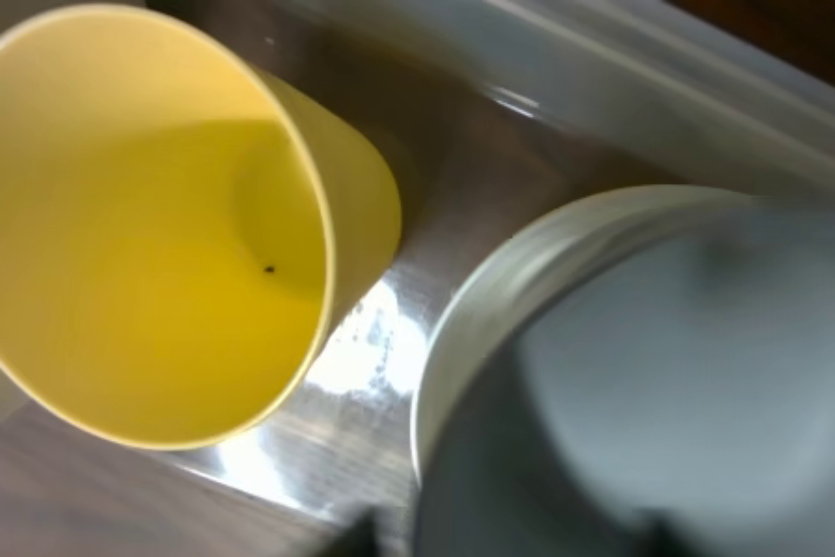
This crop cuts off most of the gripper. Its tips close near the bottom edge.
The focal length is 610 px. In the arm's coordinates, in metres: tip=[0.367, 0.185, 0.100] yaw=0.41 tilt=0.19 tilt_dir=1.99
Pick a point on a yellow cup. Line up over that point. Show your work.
Yellow cup: pixel (166, 205)
Where the gripper would land: (509, 356)
Error right in the image ~ -0.091 m
Error up in the image ~ 0.051 m
Image right, in the arm's axes = (cos(yaw), sin(yaw)) = (cos(0.41), sin(0.41)) = (0.917, 0.399)
Image up, in the arm's axes = (-sin(yaw), cos(yaw)) = (-0.399, 0.917)
Move = error right * image right + error up * image up = -0.091 * (0.917, 0.399) + 0.051 * (-0.399, 0.917) = (-0.104, 0.010) m
Goal = tip + move = (0.367, 0.185) + (-0.104, 0.010) = (0.263, 0.195) m
Length of the move = sqrt((-0.104)**2 + 0.010**2) = 0.104 m
Lined up to begin with (within 0.02 m)? 0.104 >= 0.02, so no
